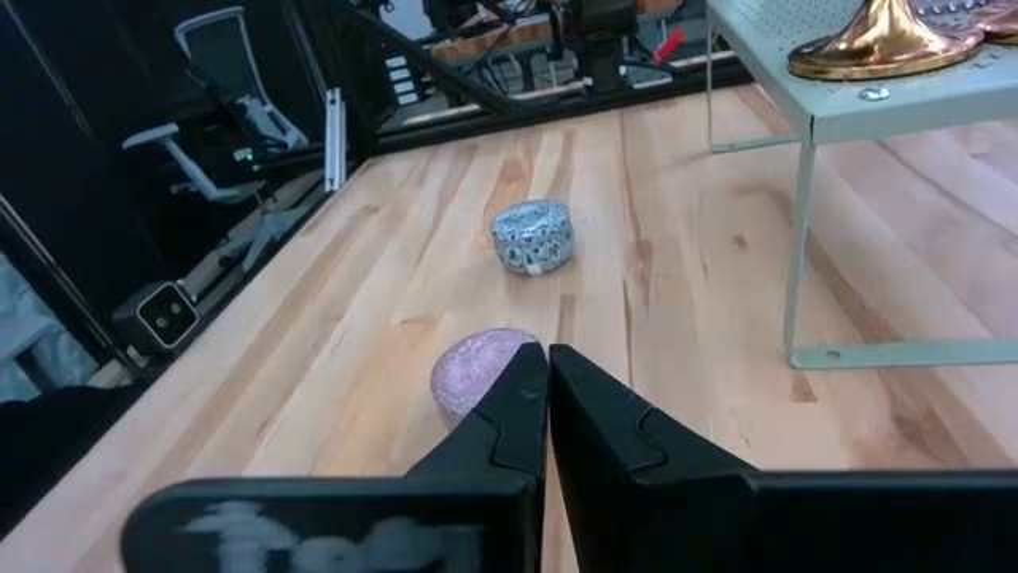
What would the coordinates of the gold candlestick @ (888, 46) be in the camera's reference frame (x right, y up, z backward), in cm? (14.9, 9.2, -20.0)
